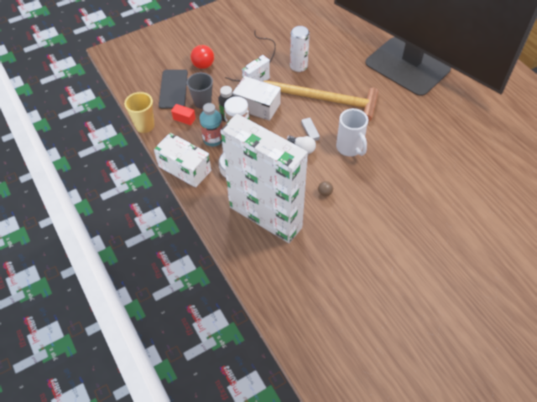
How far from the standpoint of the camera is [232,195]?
1425 mm

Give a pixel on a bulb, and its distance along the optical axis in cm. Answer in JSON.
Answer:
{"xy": [303, 142], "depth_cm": 154.6}

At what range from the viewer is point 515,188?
150.7 centimetres

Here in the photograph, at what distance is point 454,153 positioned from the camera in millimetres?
1575

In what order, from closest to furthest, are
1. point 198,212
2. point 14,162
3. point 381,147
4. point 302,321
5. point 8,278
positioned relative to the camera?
point 302,321 < point 198,212 < point 381,147 < point 8,278 < point 14,162

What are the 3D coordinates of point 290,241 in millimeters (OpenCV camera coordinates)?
(54, 100, 1422)

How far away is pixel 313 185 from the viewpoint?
151.9 centimetres

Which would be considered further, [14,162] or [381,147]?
[14,162]

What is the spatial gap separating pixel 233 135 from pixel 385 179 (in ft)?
1.618

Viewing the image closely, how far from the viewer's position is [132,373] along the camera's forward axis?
69.8cm

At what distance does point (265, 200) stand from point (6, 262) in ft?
4.869

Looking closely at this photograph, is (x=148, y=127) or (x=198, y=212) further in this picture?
(x=148, y=127)

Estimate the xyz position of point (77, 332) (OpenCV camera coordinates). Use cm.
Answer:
(-71.6, 49.6, 217.9)

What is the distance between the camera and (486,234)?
4.688ft

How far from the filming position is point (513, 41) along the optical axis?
4.777 feet

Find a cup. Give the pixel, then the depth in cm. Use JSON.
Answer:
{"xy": [200, 85], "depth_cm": 167.2}

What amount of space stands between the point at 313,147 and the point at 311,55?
39.7cm

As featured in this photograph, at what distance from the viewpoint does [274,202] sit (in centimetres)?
131.7

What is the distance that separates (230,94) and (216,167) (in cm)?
20.3
